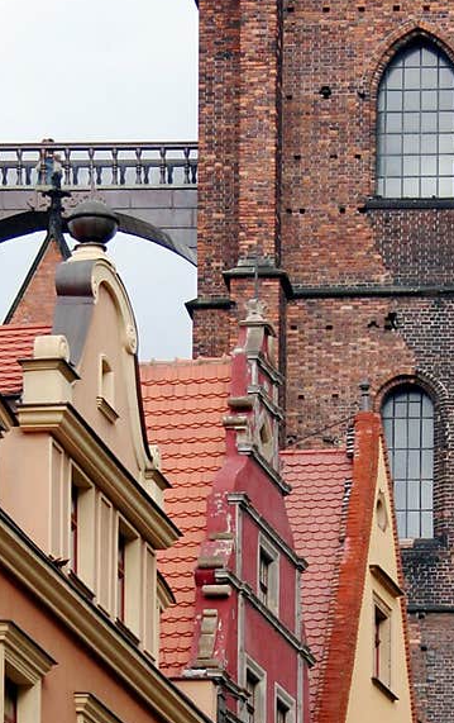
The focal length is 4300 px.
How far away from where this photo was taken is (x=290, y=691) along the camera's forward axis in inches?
1838

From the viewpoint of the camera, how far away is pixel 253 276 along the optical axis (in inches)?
2926

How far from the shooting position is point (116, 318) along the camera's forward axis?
136 feet

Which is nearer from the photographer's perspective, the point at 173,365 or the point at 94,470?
the point at 94,470

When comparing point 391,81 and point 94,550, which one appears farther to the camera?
point 391,81

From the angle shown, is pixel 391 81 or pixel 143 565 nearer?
pixel 143 565

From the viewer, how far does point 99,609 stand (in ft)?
128

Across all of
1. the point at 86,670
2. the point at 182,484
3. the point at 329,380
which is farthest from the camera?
the point at 329,380

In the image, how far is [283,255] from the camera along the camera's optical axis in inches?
3097

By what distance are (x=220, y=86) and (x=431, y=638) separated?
37.2ft

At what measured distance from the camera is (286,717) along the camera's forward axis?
46.6 m

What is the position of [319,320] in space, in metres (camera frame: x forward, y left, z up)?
(78.26, -1.68, 0.74)

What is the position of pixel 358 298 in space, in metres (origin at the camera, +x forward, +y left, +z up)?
(78.40, -2.39, 1.15)

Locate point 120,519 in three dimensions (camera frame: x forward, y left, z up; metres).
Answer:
(41.15, 1.02, -1.51)

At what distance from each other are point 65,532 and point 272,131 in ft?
133

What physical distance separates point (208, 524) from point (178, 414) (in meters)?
3.04

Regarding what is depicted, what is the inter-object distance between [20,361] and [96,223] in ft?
10.1

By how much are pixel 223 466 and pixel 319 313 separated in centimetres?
3228

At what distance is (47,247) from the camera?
60150mm

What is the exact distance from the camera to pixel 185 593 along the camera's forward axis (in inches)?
1760

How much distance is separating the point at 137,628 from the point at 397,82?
39417 mm

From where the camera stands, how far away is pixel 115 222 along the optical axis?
42.8 meters

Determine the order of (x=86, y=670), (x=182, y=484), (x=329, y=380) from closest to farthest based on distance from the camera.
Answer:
(x=86, y=670)
(x=182, y=484)
(x=329, y=380)
